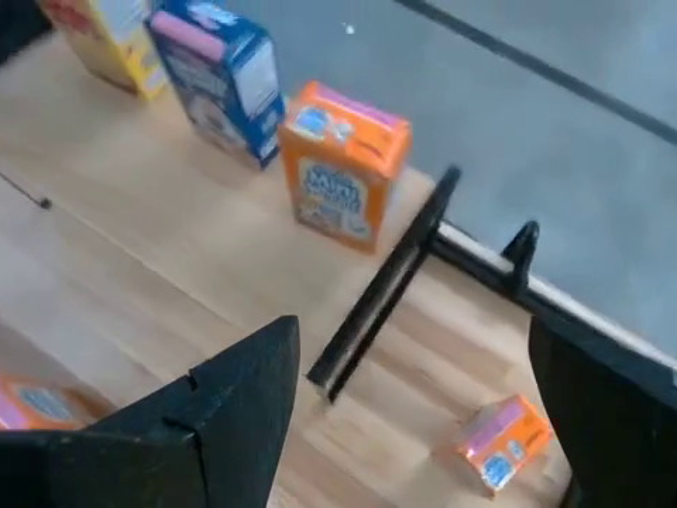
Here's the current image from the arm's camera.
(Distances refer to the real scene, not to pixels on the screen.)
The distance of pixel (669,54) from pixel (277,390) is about 2.4m.
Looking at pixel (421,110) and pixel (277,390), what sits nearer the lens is pixel (277,390).
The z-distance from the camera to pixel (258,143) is 0.4m.
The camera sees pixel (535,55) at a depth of 1.8m.
